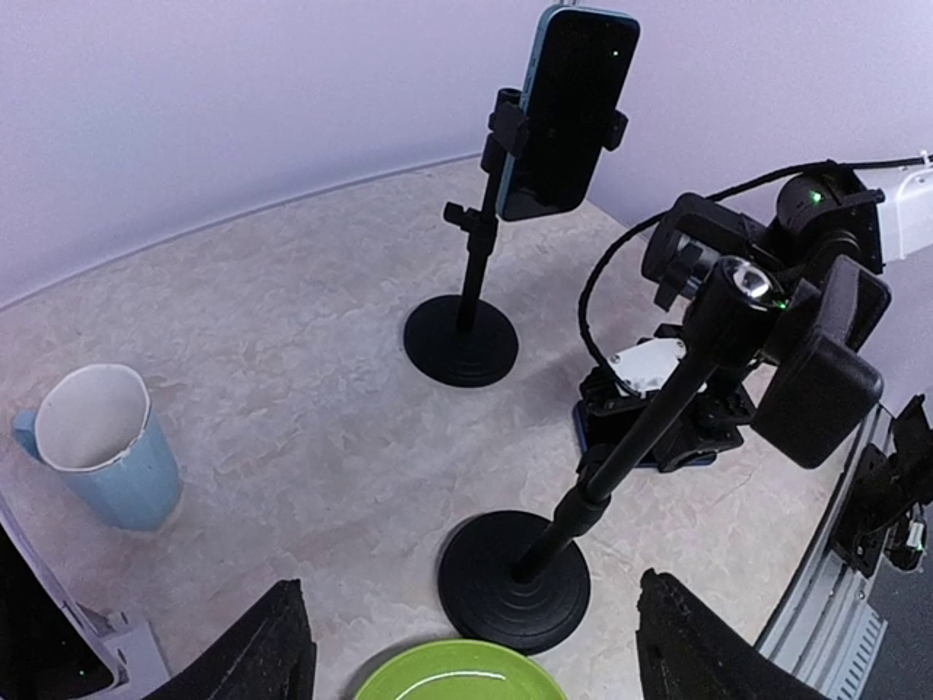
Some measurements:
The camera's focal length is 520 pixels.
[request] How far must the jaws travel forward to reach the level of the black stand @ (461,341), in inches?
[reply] Roughly 15.1 inches
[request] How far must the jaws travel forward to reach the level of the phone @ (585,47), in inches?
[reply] Roughly 9.1 inches
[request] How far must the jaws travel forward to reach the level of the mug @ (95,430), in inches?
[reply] Roughly 7.1 inches
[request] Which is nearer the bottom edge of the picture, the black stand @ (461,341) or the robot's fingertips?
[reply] The robot's fingertips
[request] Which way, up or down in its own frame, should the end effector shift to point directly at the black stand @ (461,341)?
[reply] Down
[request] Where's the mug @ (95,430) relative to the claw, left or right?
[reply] Left
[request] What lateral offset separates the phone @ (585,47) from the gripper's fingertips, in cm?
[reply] 6.4 centimetres right
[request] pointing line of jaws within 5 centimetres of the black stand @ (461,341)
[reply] Nope
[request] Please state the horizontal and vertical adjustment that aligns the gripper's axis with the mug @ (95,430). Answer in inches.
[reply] 10.4 inches left / 3.7 inches down
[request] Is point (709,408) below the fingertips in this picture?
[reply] Nope
